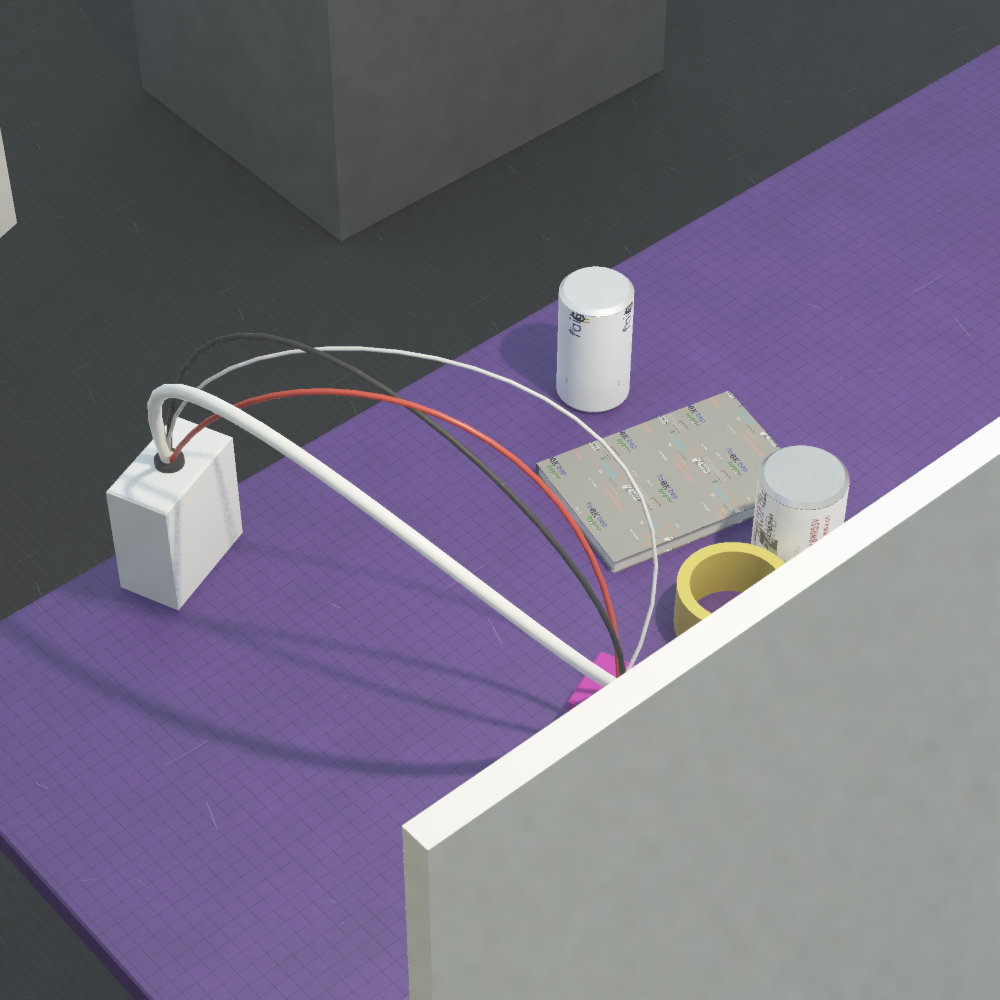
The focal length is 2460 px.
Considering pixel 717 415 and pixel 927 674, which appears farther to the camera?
pixel 717 415

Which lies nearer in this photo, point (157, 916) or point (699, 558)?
point (157, 916)

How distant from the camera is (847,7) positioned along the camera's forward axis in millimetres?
3762

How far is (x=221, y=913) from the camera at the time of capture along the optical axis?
6.004 ft

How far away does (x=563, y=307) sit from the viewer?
2142mm

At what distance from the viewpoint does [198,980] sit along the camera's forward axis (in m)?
1.789

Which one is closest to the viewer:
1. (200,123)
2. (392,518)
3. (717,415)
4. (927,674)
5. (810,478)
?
(927,674)

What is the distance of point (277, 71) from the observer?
3.268m

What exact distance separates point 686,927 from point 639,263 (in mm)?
1001

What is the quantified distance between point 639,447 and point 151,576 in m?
0.445

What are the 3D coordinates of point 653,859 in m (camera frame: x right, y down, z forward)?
(0.087, 0.204, 1.398)

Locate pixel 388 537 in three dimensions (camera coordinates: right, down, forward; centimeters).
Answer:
(-9.5, 3.2, 210.3)

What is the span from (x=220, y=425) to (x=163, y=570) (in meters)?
1.108

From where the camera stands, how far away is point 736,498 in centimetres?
211.7

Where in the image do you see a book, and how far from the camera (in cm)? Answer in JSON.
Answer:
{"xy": [673, 475], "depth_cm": 213.6}

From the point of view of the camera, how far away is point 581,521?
209.8 centimetres

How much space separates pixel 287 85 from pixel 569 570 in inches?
54.31

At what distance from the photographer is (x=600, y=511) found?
2.105m
